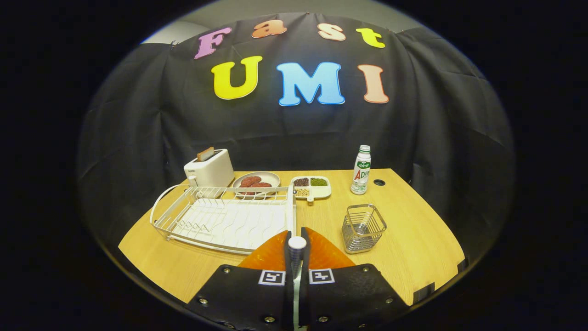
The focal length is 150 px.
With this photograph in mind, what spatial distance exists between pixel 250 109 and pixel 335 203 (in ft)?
2.11

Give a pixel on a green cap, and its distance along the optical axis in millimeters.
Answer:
(365, 148), 455 millimeters

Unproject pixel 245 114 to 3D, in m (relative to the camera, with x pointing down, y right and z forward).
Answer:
(-0.336, -0.270, 0.693)

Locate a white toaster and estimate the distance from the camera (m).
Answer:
(210, 169), 0.476 m

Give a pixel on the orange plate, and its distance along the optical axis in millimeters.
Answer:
(321, 255), 89 millimeters

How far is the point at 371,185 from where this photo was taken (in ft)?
1.92

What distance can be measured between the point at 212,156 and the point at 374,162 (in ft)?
2.78

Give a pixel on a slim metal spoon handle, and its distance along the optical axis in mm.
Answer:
(296,244), 103 mm

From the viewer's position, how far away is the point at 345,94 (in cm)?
65.3

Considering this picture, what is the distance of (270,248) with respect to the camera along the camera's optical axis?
3.94 inches

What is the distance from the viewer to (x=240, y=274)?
0.06 metres

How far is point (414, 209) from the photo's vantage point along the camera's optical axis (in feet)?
1.27

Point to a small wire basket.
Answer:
(363, 228)

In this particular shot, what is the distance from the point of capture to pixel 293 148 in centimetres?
77.9

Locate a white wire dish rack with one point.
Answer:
(225, 218)

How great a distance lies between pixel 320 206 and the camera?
47.6cm

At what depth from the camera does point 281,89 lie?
0.64m

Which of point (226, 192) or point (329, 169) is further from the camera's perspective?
point (329, 169)

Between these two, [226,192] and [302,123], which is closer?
[226,192]

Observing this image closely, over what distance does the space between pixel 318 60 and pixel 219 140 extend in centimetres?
73.2

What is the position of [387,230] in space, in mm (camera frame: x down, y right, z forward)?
(186, 247, 334)

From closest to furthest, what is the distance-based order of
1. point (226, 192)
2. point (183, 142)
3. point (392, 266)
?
point (392, 266) < point (226, 192) < point (183, 142)

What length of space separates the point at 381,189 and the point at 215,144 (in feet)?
2.85
